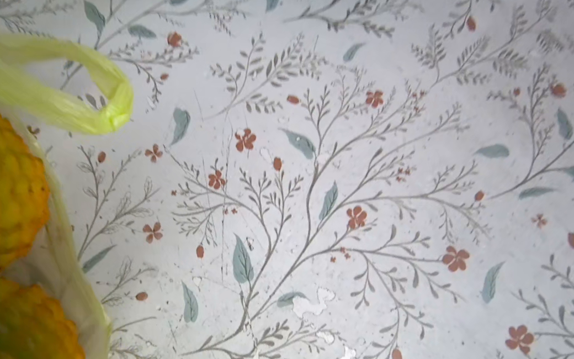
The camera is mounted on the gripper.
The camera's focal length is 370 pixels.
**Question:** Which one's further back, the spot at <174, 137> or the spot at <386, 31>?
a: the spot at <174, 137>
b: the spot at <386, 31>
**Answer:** b

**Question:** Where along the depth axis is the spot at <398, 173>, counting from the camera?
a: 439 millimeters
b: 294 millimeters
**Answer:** b

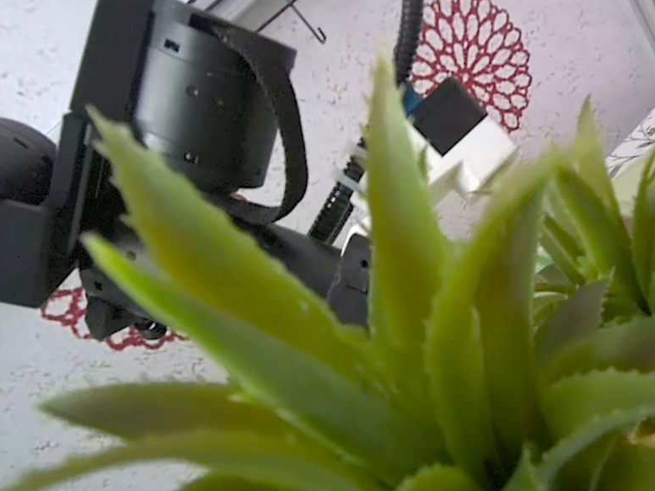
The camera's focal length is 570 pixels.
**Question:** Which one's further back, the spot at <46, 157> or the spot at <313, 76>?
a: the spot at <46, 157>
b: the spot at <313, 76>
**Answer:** b

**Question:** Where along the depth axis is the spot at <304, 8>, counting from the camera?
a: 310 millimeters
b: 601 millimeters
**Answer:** b

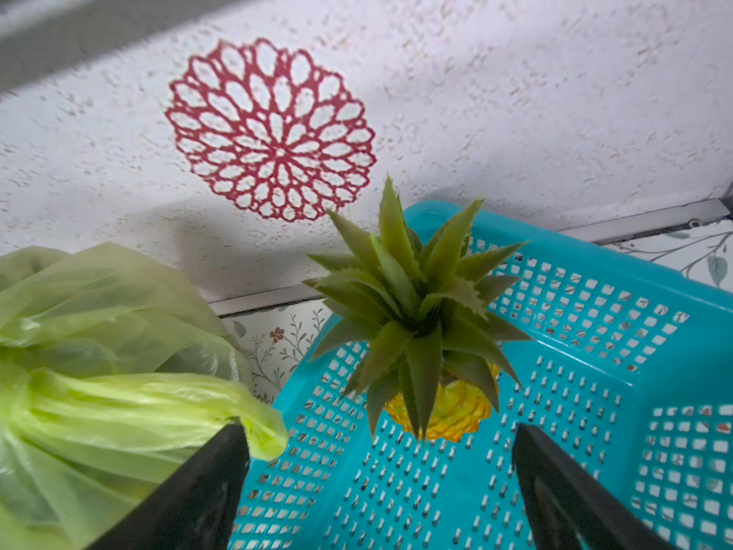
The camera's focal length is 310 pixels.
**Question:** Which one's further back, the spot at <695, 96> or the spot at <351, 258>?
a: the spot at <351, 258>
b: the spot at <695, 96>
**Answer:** b

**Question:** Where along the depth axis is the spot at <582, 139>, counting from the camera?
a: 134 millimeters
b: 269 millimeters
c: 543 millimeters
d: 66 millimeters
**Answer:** b

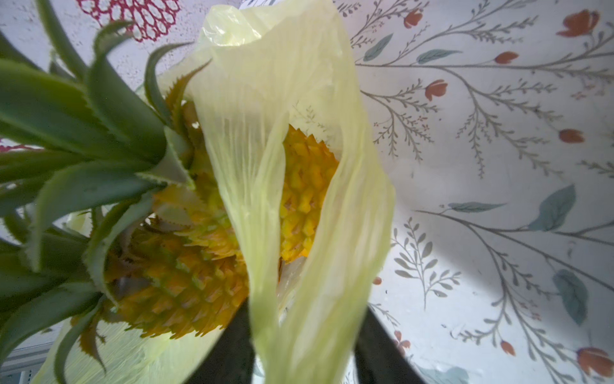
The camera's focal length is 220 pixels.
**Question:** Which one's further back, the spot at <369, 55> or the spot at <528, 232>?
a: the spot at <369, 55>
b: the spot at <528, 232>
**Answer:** a

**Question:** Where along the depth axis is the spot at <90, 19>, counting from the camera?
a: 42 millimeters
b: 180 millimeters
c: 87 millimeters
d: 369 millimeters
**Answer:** d

